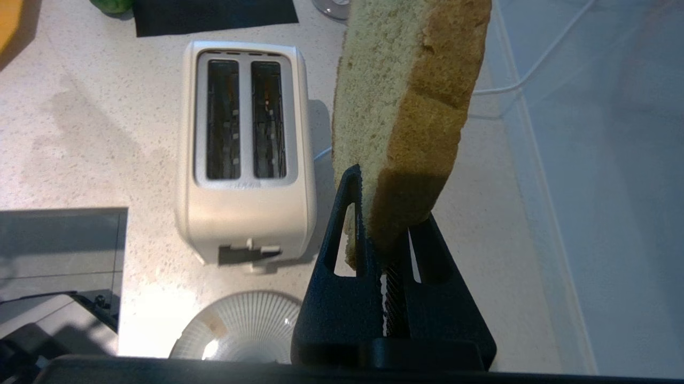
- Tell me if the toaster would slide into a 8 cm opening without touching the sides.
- No.
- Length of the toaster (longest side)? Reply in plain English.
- Approximately 22.0 cm.
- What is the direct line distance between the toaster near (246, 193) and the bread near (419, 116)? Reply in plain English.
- 23.8 cm or so.
